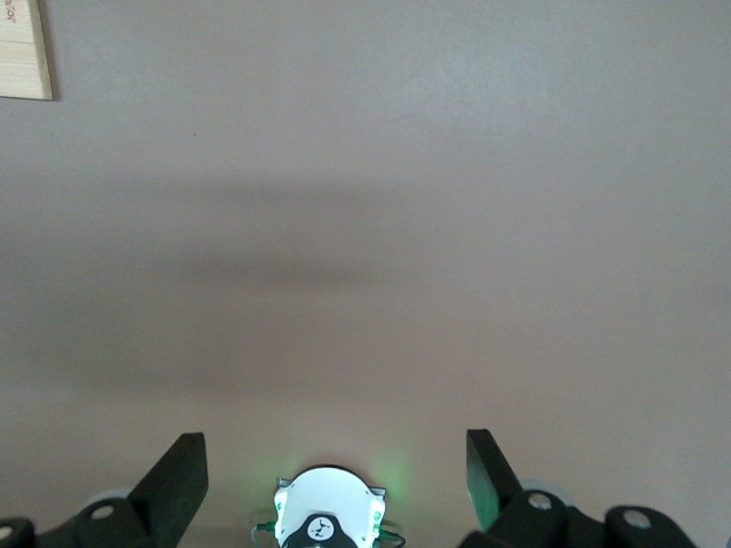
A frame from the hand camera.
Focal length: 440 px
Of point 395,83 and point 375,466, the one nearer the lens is point 395,83.
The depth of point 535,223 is 0.586 metres.
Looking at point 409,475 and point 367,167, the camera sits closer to point 367,167.
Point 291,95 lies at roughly 0.554 metres from the camera.
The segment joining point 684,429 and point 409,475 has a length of 0.431 metres.
